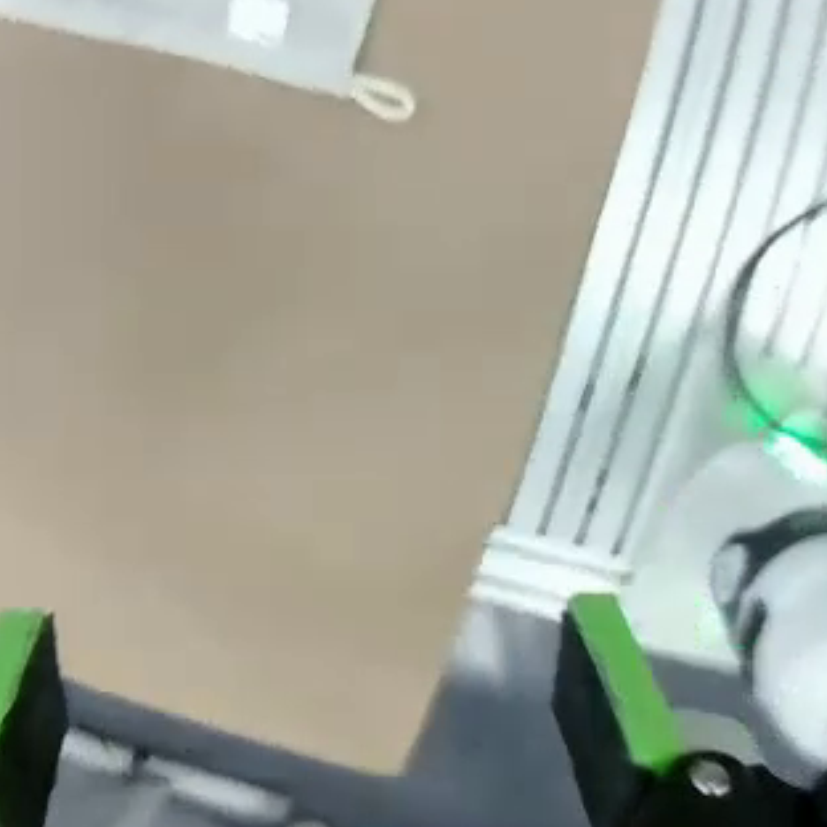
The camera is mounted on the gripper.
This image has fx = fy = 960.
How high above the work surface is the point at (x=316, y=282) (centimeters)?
0.0
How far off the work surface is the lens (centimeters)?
52.4
